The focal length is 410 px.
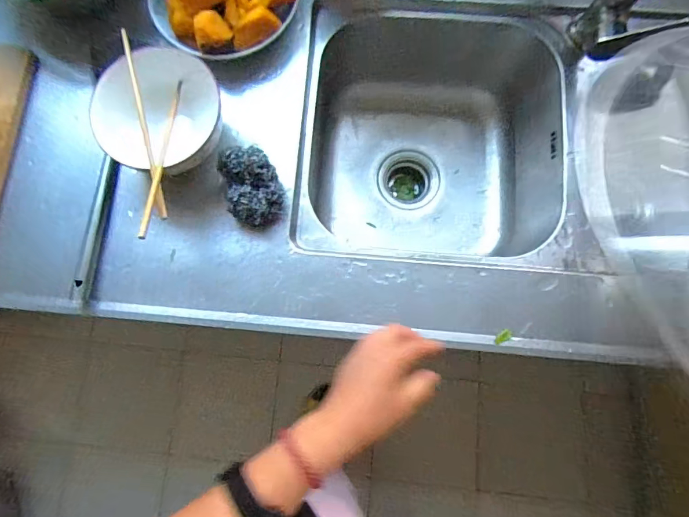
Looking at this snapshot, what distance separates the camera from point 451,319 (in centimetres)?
52.3

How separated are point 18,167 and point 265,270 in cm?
38.0

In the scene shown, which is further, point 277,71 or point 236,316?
point 277,71

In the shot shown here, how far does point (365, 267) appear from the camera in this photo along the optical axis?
52.5 centimetres

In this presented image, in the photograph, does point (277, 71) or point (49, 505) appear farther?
point (49, 505)

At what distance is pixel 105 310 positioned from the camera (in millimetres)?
505

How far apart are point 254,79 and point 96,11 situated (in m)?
0.232

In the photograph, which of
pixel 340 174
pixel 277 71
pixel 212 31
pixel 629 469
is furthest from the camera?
pixel 629 469

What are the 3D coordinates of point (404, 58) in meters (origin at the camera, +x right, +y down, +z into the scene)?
(0.102, -0.344, 0.719)

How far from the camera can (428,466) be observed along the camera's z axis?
1.239m

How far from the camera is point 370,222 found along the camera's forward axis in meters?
0.739

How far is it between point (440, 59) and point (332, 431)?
0.620 metres

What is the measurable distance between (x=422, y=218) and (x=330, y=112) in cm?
25.1

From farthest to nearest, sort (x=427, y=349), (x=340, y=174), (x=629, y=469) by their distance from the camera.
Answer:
(x=629, y=469)
(x=340, y=174)
(x=427, y=349)

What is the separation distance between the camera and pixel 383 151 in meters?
0.769

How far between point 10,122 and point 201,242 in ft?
1.061

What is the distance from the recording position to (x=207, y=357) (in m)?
1.397

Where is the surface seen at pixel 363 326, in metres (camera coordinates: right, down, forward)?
(0.023, 0.084, 0.518)

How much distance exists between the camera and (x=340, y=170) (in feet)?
2.448

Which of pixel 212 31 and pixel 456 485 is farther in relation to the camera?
pixel 456 485

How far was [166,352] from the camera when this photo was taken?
1.379 m

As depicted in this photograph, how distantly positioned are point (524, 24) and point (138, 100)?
0.536 metres

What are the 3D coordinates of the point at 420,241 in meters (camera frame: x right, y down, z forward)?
(0.132, -0.030, 0.736)
